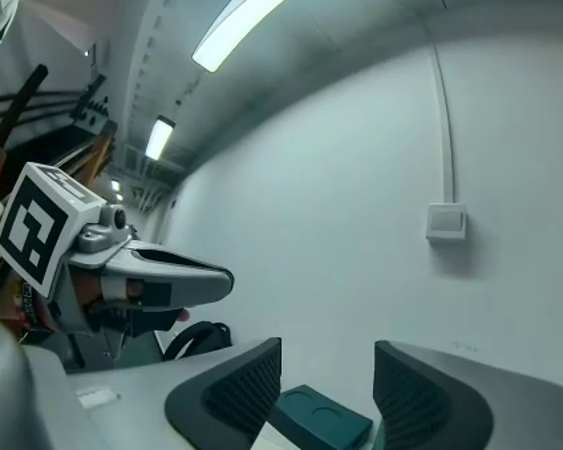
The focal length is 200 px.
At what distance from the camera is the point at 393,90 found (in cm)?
61.5

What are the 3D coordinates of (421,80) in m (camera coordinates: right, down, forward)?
(0.466, -0.546, 0.532)

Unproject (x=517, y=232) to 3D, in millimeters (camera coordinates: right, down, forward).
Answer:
(470, 3, 234)

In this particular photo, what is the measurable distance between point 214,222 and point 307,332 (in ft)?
3.53

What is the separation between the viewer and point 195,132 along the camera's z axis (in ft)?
8.17

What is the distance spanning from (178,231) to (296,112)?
184.3cm

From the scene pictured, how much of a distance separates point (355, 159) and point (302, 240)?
1.109 ft

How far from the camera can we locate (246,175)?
1270mm

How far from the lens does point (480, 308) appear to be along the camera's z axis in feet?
0.83

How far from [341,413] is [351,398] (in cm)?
4.6

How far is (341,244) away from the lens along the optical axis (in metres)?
0.57

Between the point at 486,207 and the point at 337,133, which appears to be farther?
the point at 337,133

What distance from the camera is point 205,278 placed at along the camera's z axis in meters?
0.16

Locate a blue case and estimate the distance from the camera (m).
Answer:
[321,424], 0.326 m

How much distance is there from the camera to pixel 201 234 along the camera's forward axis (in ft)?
5.17

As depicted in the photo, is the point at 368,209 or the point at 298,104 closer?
the point at 368,209

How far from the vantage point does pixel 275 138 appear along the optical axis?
1155 millimetres

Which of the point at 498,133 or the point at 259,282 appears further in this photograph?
the point at 259,282
